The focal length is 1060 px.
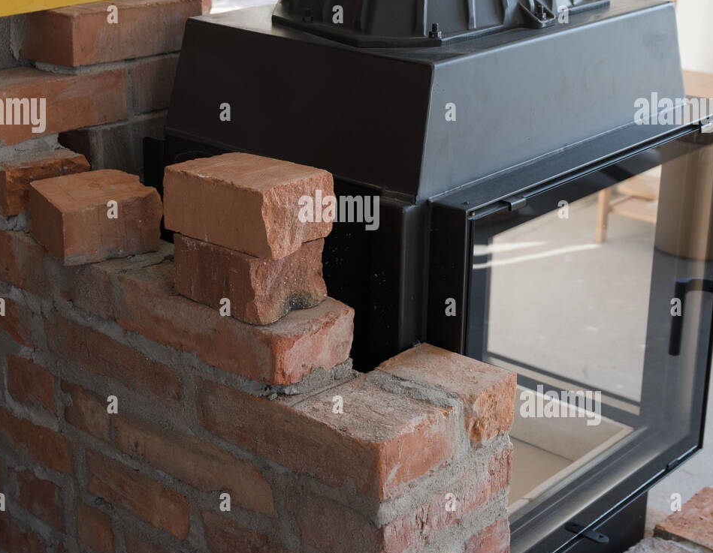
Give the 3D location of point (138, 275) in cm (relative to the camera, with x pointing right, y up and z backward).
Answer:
(-24, 0, -115)

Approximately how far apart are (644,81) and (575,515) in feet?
1.87

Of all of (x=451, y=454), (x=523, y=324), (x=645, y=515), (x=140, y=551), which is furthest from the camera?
(x=523, y=324)

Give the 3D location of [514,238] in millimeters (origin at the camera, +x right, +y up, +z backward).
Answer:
(469, 112, -3145)

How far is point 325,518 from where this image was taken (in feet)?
3.40

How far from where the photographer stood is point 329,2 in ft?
3.89

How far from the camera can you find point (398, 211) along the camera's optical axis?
41.3 inches

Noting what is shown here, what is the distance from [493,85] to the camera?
3.67 feet

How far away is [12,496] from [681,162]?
103 centimetres

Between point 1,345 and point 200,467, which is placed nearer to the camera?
point 200,467

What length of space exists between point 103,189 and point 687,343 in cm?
87

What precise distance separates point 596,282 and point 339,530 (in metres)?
2.18

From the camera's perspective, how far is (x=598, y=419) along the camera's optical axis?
5.39ft

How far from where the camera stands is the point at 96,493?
133 cm

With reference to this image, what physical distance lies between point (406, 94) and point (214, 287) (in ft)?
0.90

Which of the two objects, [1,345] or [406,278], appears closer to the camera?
[406,278]

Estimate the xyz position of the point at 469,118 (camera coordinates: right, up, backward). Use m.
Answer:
(0.12, 0.17, -1.10)

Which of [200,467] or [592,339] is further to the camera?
[592,339]

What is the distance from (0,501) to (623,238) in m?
2.39

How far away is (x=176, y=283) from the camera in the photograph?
1092 millimetres

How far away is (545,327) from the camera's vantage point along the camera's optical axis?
2.72 meters

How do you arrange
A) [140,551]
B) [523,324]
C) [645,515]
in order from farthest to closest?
[523,324]
[645,515]
[140,551]

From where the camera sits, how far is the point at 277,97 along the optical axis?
118 cm
